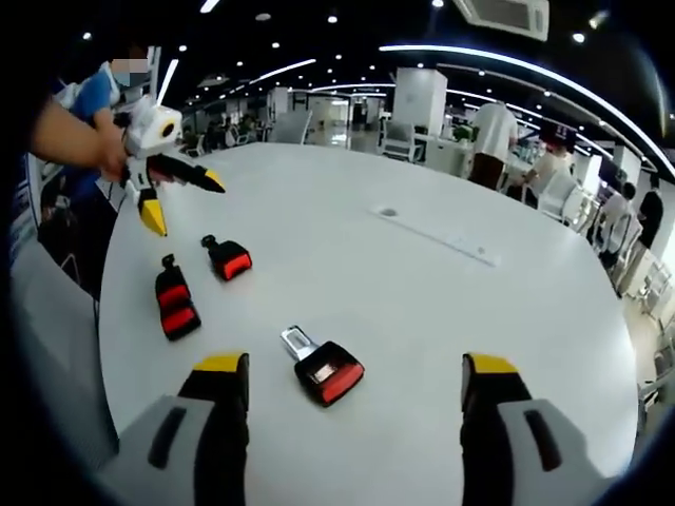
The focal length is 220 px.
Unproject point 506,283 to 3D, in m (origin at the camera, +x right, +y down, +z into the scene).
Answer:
(0.273, 0.043, 0.303)

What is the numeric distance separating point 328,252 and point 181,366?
268mm

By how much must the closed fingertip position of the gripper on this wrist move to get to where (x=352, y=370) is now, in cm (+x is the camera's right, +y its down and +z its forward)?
(0.2, 3.5, 4.7)

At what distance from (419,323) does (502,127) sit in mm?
2409

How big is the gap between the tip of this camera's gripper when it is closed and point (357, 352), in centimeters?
9.6

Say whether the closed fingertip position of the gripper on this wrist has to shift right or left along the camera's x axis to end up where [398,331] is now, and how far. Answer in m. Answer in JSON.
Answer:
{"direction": "right", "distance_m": 0.056}

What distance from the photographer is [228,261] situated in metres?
0.278

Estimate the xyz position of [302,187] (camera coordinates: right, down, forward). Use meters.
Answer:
(-0.124, -0.203, 0.609)

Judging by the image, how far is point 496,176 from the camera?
1852 mm

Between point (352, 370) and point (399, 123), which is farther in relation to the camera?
point (399, 123)

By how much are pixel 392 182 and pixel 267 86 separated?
7368mm

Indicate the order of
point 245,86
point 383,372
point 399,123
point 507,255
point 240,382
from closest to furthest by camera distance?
1. point 240,382
2. point 383,372
3. point 507,255
4. point 399,123
5. point 245,86

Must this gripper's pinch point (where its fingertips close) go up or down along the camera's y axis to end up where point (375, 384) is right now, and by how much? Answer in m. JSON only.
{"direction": "down", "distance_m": 0.058}

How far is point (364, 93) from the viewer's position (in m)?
5.261

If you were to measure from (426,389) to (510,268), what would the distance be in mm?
303

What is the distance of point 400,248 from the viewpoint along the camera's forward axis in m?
0.371

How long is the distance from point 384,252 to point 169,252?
41.1 cm

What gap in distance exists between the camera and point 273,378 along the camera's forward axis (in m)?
0.183

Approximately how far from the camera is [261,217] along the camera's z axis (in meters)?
0.445

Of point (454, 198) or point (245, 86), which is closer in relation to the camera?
point (454, 198)

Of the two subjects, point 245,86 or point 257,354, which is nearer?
point 257,354

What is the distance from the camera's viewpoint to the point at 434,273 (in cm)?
32.0

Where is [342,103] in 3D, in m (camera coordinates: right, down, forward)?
(-0.087, -4.453, 5.327)

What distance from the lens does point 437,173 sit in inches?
33.98

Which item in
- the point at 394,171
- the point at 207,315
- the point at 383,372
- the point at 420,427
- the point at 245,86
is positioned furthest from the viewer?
the point at 245,86

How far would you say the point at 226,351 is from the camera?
0.656ft

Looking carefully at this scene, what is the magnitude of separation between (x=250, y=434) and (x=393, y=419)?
127 mm
